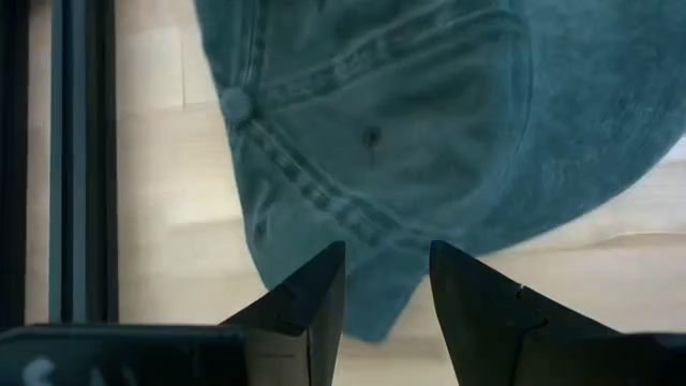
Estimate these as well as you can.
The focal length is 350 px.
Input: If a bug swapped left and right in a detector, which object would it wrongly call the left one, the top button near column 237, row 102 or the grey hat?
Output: The grey hat.
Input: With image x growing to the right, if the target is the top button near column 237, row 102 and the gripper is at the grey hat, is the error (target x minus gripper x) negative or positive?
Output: Negative.
